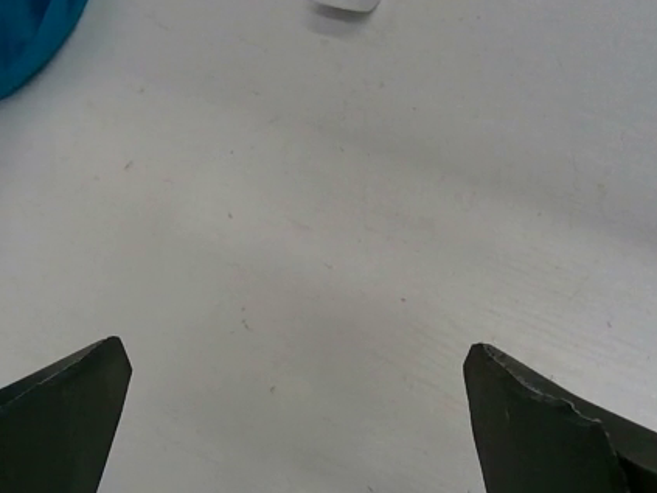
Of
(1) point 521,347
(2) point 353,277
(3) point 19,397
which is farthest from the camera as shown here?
(2) point 353,277

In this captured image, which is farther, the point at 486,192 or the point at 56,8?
the point at 56,8

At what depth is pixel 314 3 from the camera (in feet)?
1.103

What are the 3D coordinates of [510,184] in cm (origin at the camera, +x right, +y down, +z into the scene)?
(8.4, -2.8, 28.4)

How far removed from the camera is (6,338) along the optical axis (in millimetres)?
309

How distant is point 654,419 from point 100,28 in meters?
0.350

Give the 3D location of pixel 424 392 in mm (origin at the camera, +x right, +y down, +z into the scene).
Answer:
(42, 63, 261)

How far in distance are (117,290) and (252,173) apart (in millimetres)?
90

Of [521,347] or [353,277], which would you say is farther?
[353,277]

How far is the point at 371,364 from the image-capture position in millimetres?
269

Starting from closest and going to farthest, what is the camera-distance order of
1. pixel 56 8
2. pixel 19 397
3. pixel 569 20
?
1. pixel 19 397
2. pixel 569 20
3. pixel 56 8

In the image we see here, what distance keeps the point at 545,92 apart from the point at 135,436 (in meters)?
0.253

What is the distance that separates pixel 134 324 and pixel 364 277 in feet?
0.381

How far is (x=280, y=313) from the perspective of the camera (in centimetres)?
28.5

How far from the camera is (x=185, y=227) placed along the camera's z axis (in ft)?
1.014

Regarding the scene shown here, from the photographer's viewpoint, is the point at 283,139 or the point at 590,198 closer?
the point at 590,198

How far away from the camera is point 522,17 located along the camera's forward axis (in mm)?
309

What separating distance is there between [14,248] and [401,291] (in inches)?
8.23

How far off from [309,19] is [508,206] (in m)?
0.148

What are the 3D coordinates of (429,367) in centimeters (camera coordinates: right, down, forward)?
(4.4, 5.3, 26.4)

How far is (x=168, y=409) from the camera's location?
0.921 ft

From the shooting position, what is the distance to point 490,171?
28.7 centimetres

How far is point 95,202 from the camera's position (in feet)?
1.063
